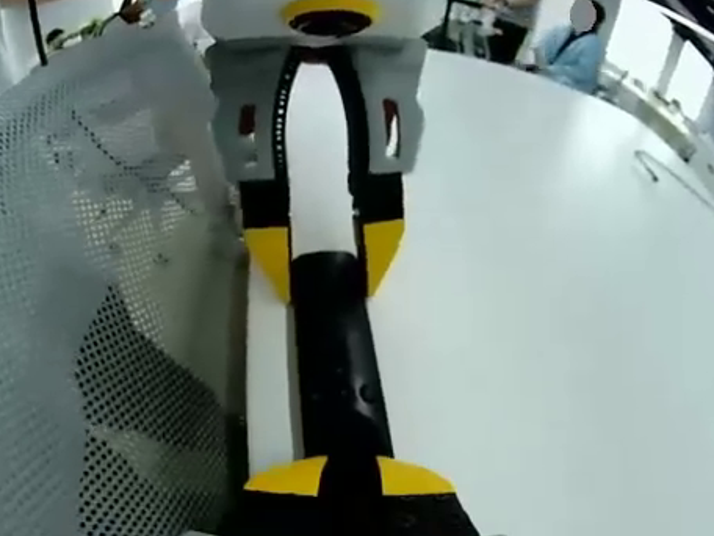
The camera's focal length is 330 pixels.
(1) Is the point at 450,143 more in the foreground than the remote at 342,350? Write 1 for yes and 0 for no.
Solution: 0
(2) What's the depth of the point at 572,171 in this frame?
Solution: 0.326 m
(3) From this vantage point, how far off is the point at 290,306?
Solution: 0.176 m
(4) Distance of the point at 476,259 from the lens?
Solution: 0.213 m
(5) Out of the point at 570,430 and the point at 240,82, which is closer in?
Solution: the point at 240,82
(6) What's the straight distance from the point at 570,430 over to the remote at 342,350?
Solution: 0.136 m
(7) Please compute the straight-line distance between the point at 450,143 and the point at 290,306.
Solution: 0.245 m
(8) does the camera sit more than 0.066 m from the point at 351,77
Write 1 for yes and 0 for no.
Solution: 1
